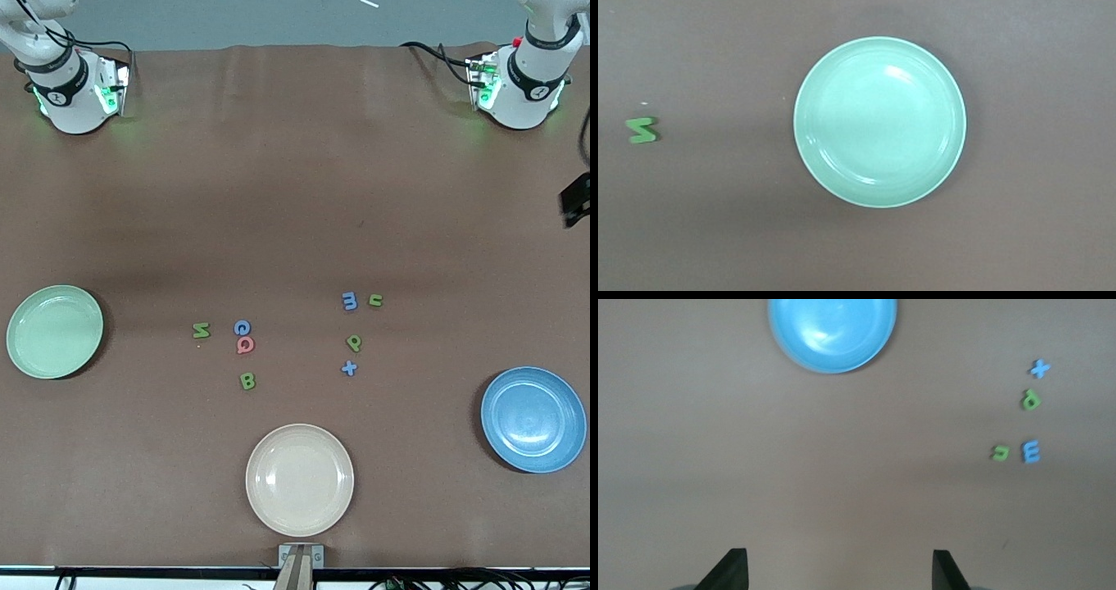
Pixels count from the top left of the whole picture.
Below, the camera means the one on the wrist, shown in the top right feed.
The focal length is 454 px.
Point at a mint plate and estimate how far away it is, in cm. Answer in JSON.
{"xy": [881, 123], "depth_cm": 54.0}
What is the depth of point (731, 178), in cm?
56.2
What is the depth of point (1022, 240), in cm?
56.6
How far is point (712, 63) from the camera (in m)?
0.537
